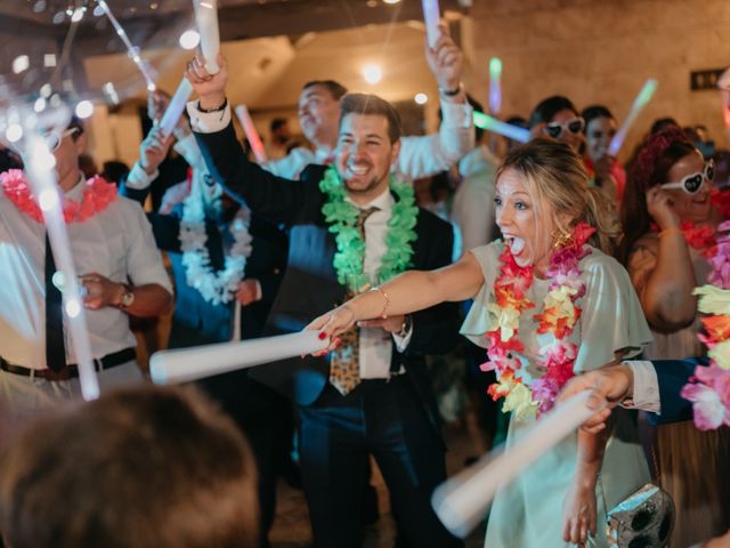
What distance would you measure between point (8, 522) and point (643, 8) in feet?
24.6

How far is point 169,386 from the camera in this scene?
1.17m

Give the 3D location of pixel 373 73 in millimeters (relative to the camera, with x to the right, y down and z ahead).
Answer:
(99, -2322, 9422)

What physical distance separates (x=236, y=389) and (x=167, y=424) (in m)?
2.56

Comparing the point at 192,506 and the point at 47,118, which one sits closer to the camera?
the point at 192,506

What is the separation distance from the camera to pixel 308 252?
2.82 metres

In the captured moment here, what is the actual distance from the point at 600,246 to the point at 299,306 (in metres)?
1.01

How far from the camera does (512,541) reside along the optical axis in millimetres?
2234

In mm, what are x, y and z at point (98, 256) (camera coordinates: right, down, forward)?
(-939, -62, 2863)

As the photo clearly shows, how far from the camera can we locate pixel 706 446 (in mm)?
2619

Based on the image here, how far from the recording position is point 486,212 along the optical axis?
171 inches

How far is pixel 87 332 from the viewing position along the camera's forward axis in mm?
2771

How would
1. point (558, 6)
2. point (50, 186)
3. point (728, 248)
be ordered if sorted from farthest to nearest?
point (558, 6)
point (50, 186)
point (728, 248)

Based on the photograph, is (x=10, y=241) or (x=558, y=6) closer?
(x=10, y=241)

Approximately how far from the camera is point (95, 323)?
2820 mm

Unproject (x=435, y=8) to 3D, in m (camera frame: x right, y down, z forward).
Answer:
(0.24, -0.91, 2.79)

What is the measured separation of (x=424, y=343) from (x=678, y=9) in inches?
234

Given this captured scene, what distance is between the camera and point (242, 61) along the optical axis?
9406 millimetres

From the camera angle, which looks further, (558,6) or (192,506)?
(558,6)

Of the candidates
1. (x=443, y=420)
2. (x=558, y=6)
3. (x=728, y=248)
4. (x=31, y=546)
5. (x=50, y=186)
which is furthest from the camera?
(x=558, y=6)

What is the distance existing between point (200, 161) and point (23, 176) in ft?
3.16

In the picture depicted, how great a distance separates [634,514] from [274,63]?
9161mm

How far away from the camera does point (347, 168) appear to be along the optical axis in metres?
2.83
